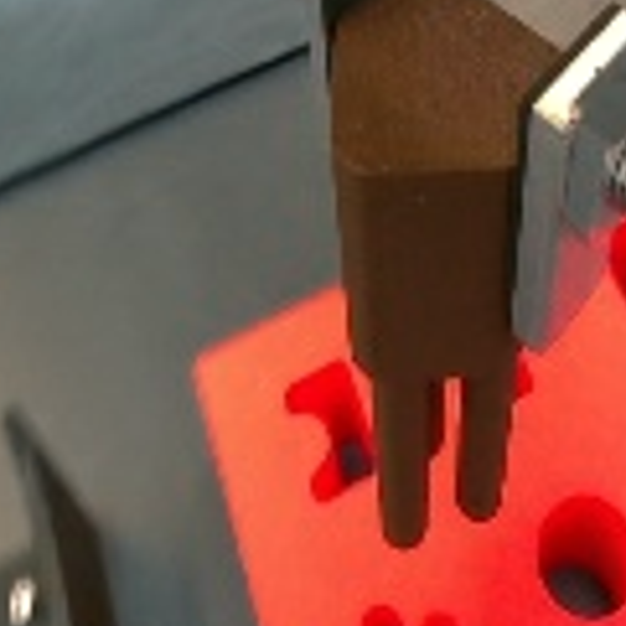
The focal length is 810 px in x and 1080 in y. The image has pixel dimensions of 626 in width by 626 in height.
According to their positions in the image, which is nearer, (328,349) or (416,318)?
(416,318)

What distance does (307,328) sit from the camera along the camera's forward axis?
1.093 ft

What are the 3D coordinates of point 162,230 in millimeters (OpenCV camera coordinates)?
(-77, -32, 436)

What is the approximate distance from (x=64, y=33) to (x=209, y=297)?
14.3 centimetres

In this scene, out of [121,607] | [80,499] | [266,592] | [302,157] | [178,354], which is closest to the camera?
[266,592]

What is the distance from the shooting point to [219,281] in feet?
1.36

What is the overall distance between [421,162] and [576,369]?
0.20 metres

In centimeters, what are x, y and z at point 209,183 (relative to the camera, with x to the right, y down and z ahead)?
(-5.4, -5.2, 44.6)

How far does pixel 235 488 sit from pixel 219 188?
170 millimetres

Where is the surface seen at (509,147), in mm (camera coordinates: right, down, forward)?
(32, -20, 128)

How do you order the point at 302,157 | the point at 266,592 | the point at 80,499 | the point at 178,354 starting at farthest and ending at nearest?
the point at 302,157 > the point at 178,354 > the point at 80,499 > the point at 266,592

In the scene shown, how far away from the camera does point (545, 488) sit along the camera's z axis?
284mm

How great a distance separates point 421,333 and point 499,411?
28mm

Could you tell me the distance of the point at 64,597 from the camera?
0.957ft

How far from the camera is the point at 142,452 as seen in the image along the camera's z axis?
0.38 metres

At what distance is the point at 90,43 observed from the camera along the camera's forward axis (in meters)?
0.46

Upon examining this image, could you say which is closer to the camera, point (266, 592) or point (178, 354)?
point (266, 592)

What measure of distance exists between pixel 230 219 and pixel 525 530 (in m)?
0.21

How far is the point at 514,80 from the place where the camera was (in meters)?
0.13

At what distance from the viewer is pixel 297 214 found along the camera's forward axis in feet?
1.40

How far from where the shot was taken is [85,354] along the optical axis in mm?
409

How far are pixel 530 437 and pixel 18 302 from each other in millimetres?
270

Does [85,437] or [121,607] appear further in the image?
[85,437]
